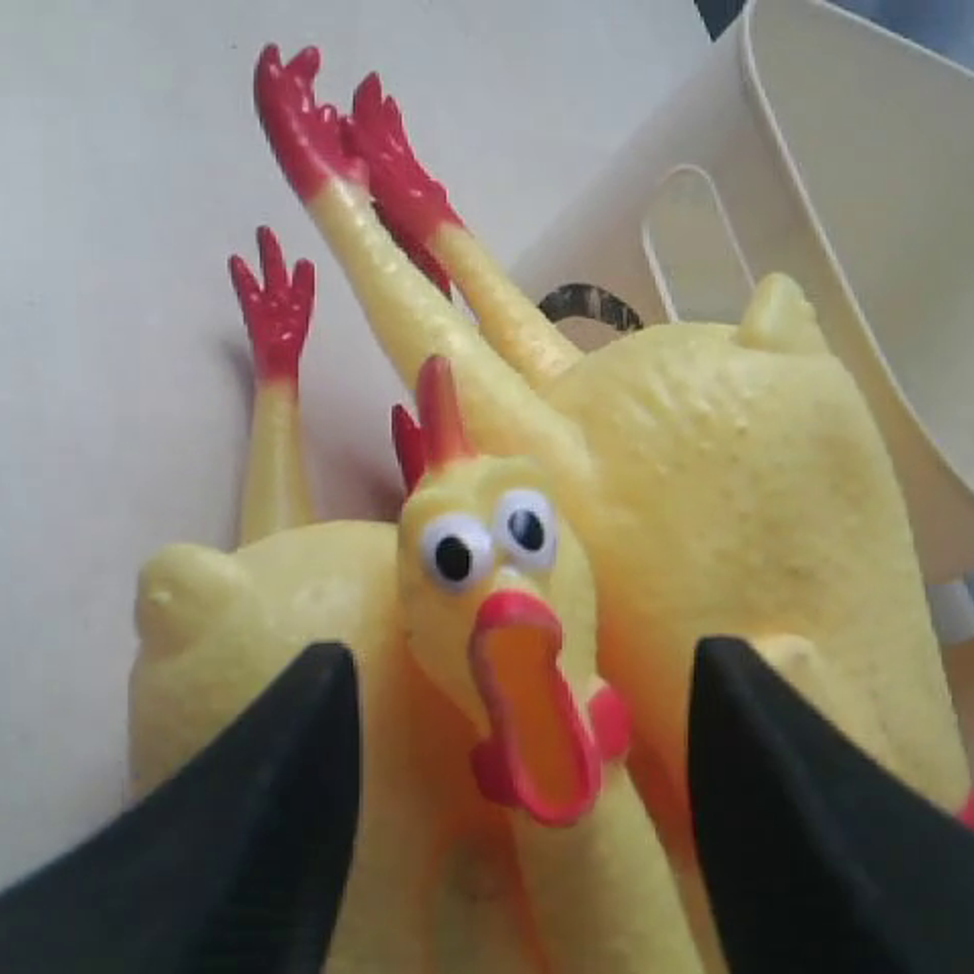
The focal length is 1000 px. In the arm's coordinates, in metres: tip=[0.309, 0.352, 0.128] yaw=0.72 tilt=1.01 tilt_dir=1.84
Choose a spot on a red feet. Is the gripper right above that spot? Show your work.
Red feet: pixel (274, 309)
Spot straight below the gripper: (128, 847)
Gap right in the picture ~ 0.005 m
Gap up in the picture ~ 0.141 m
Picture right, in the arm's axes = (cos(yaw), sin(yaw)) = (cos(0.72), sin(0.72)) = (0.752, 0.659)
Picture up, in the arm's axes = (-sin(yaw), cos(yaw)) = (-0.659, 0.752)
Move = gap right * picture right + gap up * picture up = 0.005 * (0.752, 0.659) + 0.141 * (-0.659, 0.752) = (-0.089, 0.109) m
New position = tip + move = (0.309, 0.352) + (-0.089, 0.109) = (0.220, 0.461) m
Distance to move = sqrt((-0.089)**2 + 0.109**2) = 0.141 m
Lined up (within 0.02 m)? 0.141 >= 0.02, so no
